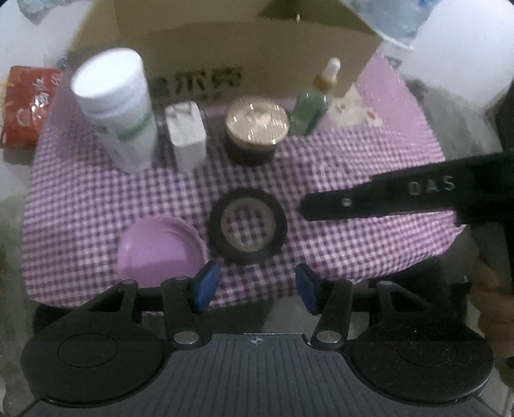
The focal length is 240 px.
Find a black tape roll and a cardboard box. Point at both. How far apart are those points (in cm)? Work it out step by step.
Black tape roll: at (238, 197), depth ≈ 19.3 cm
Cardboard box: at (200, 49), depth ≈ 15.6 cm
Difference across the image ≈ 12.1 cm
Depth difference = 19.3 - 15.6 = 3.7 cm
Straight-line distance = sqrt(difference across the image^2 + depth difference^2) = sqrt(12.1^2 + 3.7^2) = 12.7 cm
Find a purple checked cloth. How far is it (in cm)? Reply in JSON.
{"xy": [83, 203], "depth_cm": 17.5}
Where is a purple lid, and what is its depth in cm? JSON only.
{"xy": [159, 248], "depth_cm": 17.7}
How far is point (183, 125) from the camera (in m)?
0.168
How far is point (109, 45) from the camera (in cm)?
11.5
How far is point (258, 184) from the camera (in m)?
0.214
